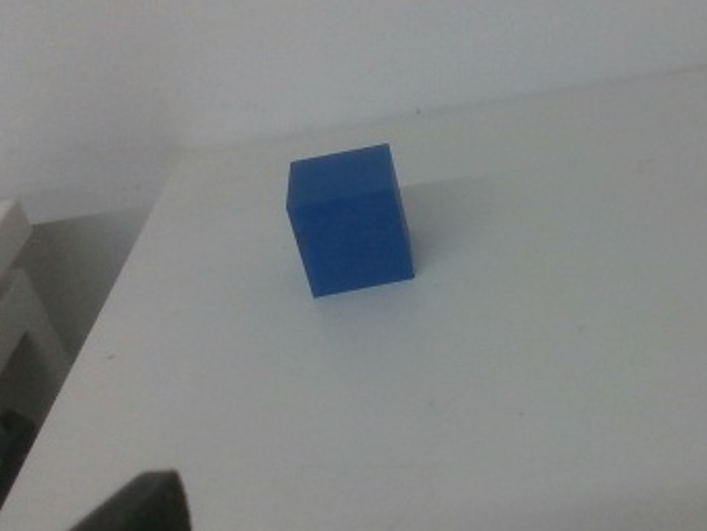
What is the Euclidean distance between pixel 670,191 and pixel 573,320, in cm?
11.8 cm.
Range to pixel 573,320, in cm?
39.1 cm.
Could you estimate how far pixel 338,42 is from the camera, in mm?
607 mm.
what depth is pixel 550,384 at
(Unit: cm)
35.8 cm.
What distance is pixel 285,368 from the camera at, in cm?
41.3 cm.
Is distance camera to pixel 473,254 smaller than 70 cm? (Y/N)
Y.
